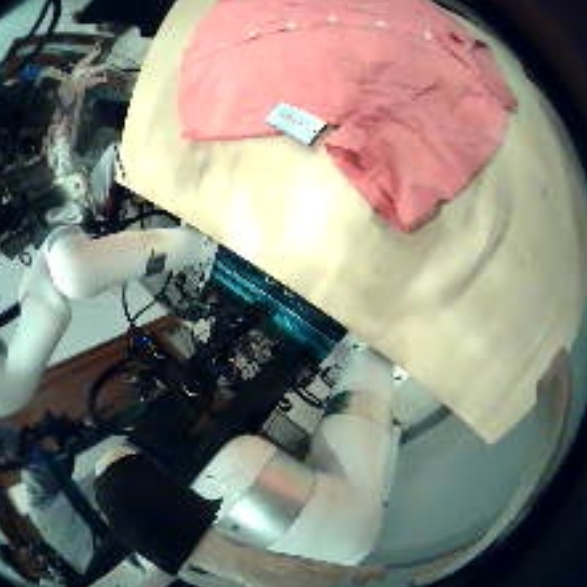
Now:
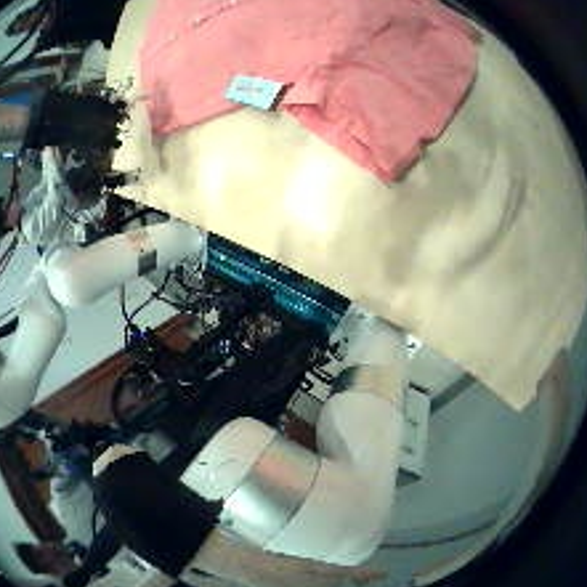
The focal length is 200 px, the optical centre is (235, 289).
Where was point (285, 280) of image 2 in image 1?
[289, 303]
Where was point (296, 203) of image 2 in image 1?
[314, 235]
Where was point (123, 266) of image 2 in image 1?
[131, 265]
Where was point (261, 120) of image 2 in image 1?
[297, 151]
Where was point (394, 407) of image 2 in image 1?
[384, 431]
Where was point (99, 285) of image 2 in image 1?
[104, 281]
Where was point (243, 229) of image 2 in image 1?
[257, 250]
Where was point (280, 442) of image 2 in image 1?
[279, 456]
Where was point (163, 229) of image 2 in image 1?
[174, 234]
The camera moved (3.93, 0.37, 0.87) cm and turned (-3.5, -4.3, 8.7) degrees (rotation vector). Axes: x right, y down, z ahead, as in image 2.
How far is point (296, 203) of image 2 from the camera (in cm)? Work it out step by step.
In image 1: (314, 235)
Lens distortion: too large to triangulate
Estimated depth: about 25.4 cm
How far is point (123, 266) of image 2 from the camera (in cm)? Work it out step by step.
In image 1: (131, 265)
Lens distortion: too large to triangulate
Estimated depth: about 33.4 cm
